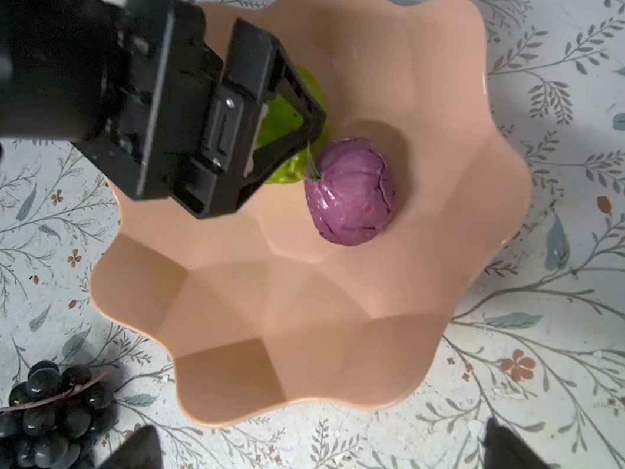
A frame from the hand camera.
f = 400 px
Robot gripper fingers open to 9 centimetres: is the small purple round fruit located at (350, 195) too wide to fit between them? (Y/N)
N.

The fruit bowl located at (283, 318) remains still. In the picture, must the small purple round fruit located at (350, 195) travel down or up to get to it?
Down.

